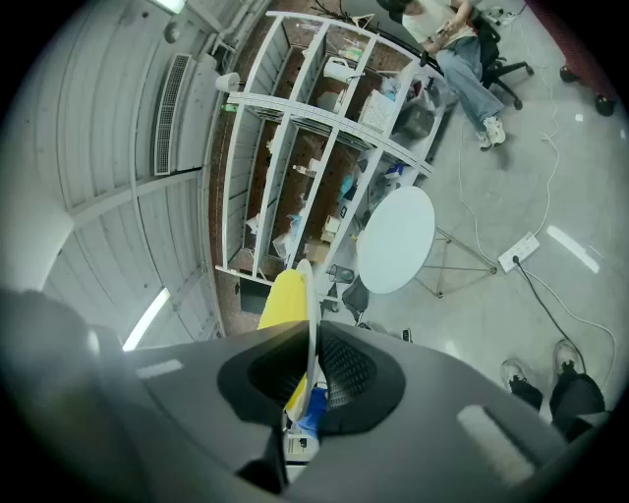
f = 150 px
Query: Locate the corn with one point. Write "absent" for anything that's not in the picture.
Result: absent
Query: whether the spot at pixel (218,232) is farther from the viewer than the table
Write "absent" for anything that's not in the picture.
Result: Yes
